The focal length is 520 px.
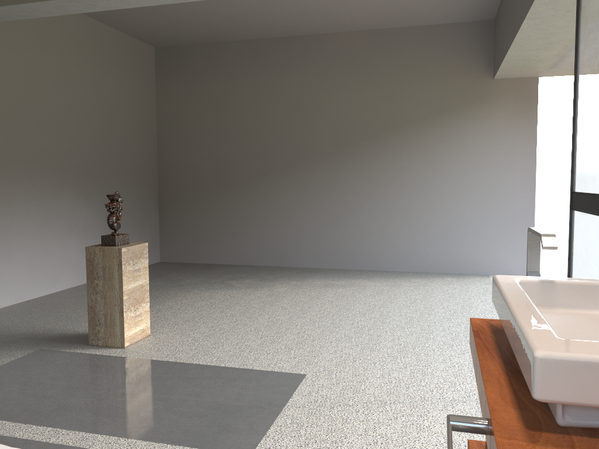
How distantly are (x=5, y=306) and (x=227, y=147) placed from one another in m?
3.34

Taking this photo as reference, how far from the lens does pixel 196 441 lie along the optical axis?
229 centimetres

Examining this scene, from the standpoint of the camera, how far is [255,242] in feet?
23.0

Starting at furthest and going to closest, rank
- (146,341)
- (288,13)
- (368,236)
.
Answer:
(368,236) > (288,13) > (146,341)

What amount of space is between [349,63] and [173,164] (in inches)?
109

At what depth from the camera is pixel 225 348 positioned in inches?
140

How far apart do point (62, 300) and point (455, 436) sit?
4048 millimetres

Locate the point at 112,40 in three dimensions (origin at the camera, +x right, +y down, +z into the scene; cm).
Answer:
(-226, -216, 628)

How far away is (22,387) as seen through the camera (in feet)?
9.52

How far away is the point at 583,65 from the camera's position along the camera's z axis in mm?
7162

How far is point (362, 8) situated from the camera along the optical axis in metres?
5.61

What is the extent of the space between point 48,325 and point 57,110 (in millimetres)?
2395

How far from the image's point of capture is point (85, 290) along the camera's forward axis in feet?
18.0

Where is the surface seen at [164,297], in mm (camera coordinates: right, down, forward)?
(-1335, 775, 5112)

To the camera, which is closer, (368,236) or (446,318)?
(446,318)

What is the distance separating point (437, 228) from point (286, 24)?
3.07 meters

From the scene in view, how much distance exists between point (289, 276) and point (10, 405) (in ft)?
12.4

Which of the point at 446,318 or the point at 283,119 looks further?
the point at 283,119

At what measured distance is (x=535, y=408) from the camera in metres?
0.99

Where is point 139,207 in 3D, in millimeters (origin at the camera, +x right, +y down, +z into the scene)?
(-2124, -160, 6885)

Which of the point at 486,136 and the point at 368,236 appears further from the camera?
the point at 368,236

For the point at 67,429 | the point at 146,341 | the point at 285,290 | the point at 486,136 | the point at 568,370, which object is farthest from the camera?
the point at 486,136

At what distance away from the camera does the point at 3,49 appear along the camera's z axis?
15.5ft
